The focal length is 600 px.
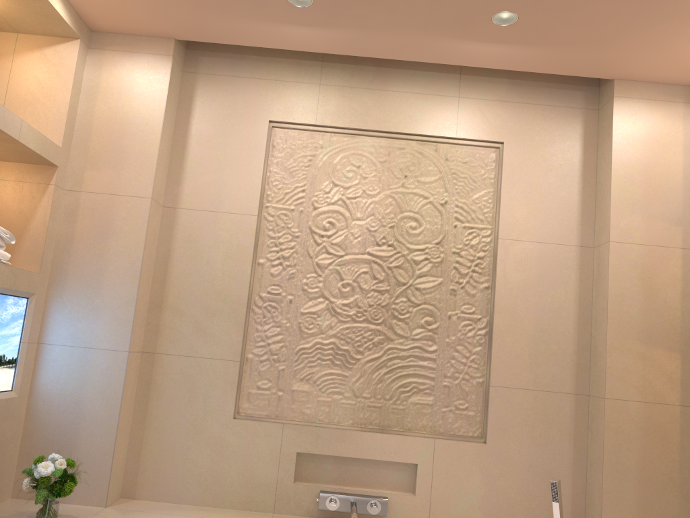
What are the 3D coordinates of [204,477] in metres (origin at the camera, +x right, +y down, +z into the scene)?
(-0.58, 0.91, 2.48)

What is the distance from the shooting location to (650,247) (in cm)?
248

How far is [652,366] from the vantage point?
94.8 inches

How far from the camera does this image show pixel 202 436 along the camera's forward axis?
8.23ft

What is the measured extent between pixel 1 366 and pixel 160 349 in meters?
0.59

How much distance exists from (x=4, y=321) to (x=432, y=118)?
1.94 metres

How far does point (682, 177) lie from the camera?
2.53 metres

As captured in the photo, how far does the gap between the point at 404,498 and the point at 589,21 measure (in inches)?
78.3

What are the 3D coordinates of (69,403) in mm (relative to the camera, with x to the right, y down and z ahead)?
(-1096, 575, 2379)

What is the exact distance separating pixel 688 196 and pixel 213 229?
204cm

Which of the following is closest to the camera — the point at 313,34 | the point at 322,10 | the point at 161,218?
the point at 322,10

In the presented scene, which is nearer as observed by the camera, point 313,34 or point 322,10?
point 322,10

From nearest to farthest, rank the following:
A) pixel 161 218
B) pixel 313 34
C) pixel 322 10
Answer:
pixel 322 10, pixel 313 34, pixel 161 218

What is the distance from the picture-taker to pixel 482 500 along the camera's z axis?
8.11 feet

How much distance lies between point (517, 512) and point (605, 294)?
3.19ft

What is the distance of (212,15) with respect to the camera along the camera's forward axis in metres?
2.40

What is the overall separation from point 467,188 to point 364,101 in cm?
61

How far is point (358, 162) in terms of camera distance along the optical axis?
2.72 meters

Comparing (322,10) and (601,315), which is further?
(601,315)

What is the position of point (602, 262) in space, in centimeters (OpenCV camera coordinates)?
(109, 1, 253)

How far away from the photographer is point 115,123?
8.38 feet

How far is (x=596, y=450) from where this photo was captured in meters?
2.42

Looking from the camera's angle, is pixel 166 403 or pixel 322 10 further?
pixel 166 403
